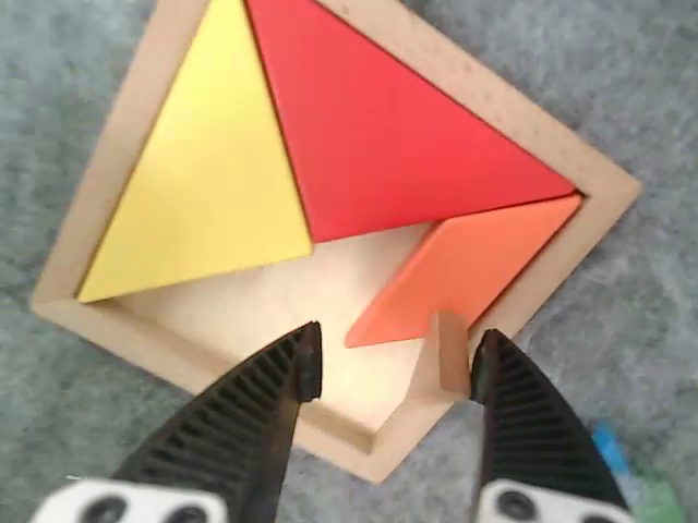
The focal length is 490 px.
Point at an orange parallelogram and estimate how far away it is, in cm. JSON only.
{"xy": [469, 267], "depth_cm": 13.3}
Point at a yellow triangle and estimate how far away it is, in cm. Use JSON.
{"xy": [207, 174], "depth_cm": 12.5}
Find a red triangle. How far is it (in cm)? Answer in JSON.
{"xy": [381, 121], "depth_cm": 11.9}
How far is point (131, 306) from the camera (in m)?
0.145
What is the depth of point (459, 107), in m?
0.118
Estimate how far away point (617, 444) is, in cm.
16.3
